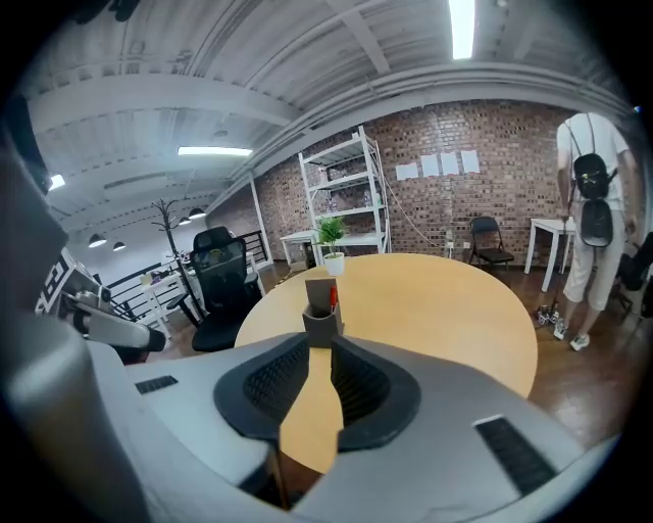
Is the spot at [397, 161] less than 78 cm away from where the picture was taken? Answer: No
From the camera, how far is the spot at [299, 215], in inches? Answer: 122.8
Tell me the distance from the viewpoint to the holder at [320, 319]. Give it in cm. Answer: 33.9
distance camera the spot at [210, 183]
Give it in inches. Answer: 143.3
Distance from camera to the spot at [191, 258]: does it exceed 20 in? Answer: Yes
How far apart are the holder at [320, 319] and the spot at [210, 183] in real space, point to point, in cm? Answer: 522.6
